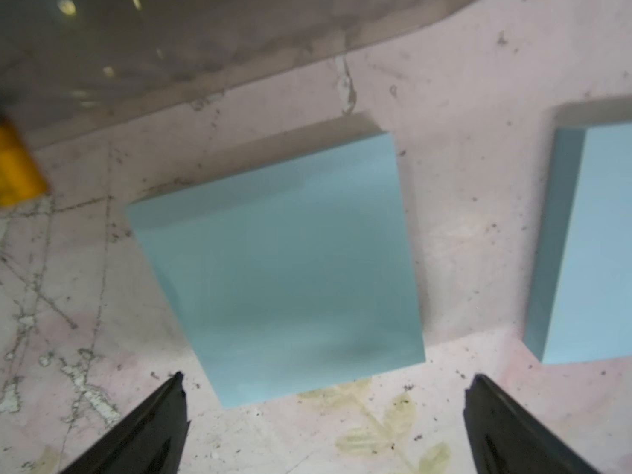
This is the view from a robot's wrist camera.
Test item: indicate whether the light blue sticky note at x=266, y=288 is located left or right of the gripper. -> left
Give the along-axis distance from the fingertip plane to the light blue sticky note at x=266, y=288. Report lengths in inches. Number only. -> 0.4
